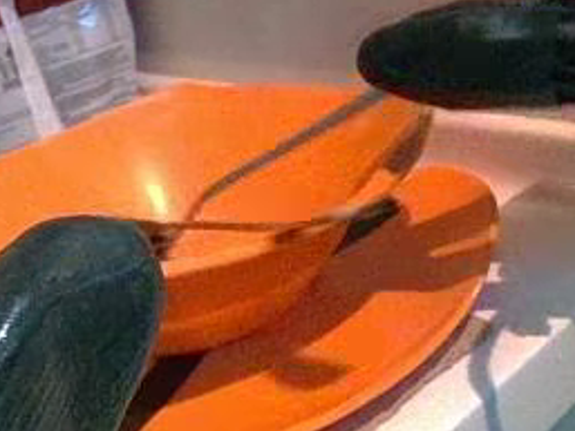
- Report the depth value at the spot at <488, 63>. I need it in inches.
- 9.7 inches
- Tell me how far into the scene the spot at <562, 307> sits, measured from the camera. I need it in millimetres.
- 310 millimetres
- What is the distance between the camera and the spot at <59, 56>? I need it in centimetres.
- 53.6 centimetres
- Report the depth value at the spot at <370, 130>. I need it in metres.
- 0.365 metres
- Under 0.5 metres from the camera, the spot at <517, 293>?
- yes
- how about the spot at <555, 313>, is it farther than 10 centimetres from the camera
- yes
